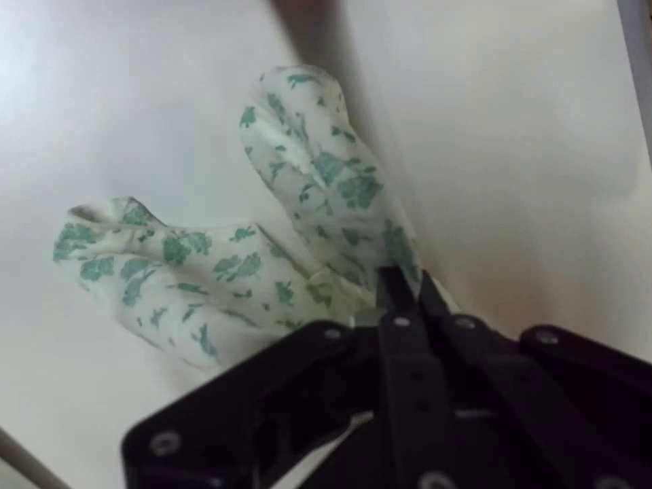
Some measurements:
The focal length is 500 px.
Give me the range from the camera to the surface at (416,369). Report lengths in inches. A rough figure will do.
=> Around 4 in
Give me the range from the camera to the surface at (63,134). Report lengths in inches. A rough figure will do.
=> Around 9 in
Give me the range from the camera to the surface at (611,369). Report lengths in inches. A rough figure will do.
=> Around 4 in
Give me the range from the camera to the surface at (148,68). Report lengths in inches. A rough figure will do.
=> Around 9 in
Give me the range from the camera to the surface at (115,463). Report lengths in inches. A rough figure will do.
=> Around 3 in
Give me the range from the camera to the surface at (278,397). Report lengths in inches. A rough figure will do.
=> Around 4 in
